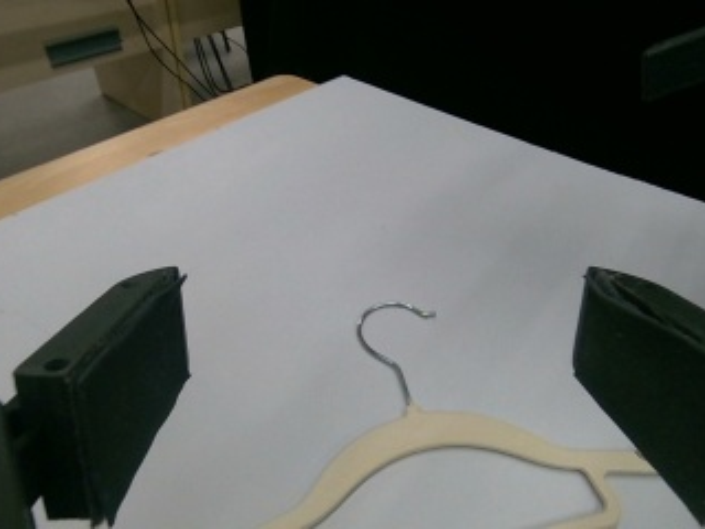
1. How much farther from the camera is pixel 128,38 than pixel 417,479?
1157 mm more distance.
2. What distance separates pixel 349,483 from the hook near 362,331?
The distance is about 94 mm.
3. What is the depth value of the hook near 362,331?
Around 294 mm.
